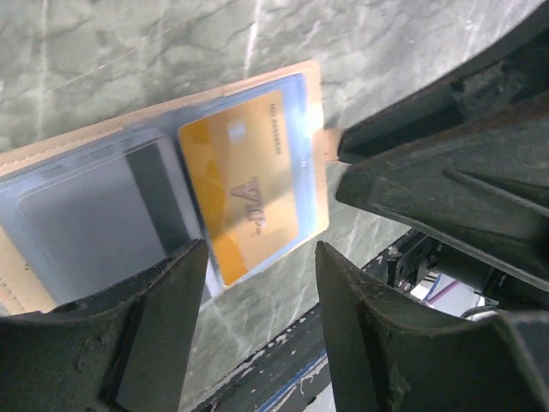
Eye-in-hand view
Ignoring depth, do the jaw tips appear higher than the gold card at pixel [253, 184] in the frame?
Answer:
No.
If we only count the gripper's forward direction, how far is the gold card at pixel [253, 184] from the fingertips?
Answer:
Moving straight along its axis, the tool tip reaches the level of the gold card at pixel [253, 184] after 3.4 cm.
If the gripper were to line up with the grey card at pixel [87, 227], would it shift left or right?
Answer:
The side of the gripper that the grey card at pixel [87, 227] is on is the left.
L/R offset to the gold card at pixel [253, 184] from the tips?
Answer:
Taken left-right from the claw, the gold card at pixel [253, 184] is located 1.2 cm left.
